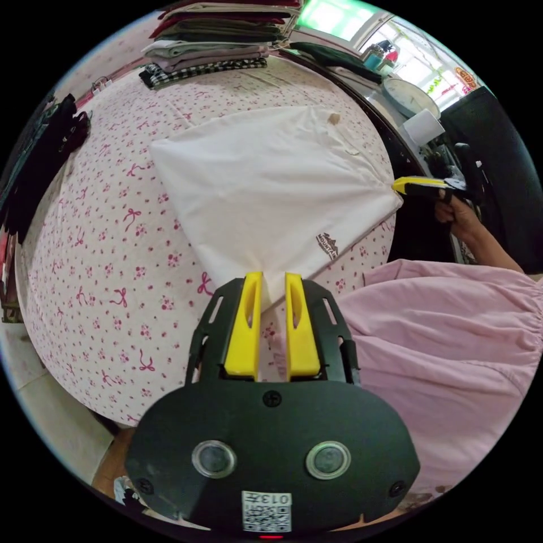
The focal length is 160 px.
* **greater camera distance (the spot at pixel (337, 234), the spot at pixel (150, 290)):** The spot at pixel (337, 234).
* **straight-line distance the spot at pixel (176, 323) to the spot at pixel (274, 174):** 27.8 centimetres.
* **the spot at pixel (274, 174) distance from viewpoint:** 23.6 centimetres.
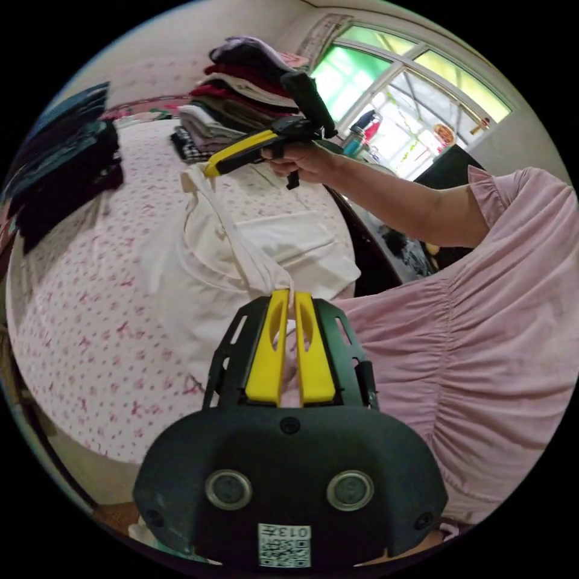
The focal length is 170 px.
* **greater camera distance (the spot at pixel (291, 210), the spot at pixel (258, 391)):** The spot at pixel (291, 210).
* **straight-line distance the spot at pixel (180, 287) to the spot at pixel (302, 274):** 32.7 centimetres.
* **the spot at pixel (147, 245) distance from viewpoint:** 31.2 centimetres.
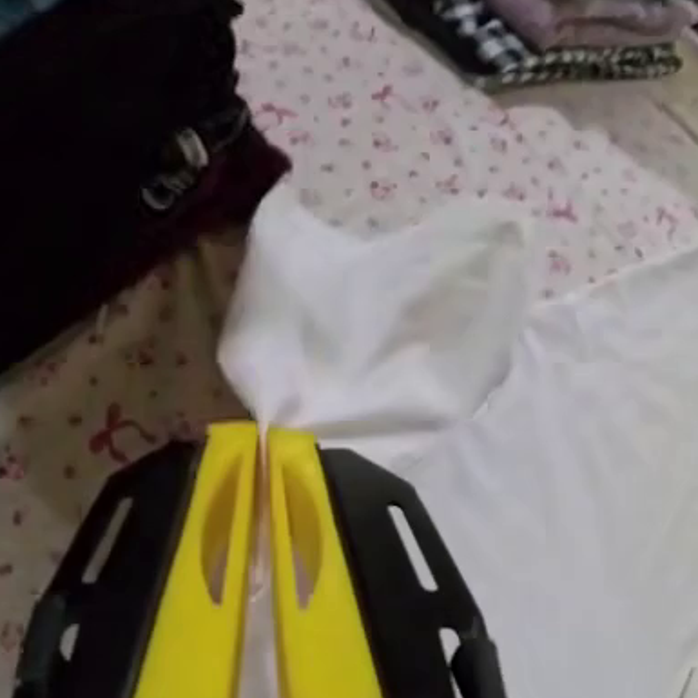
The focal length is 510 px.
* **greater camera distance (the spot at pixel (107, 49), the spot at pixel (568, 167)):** The spot at pixel (568, 167).
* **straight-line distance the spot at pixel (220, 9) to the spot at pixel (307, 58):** 22.5 centimetres.
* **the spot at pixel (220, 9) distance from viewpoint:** 23.6 centimetres.
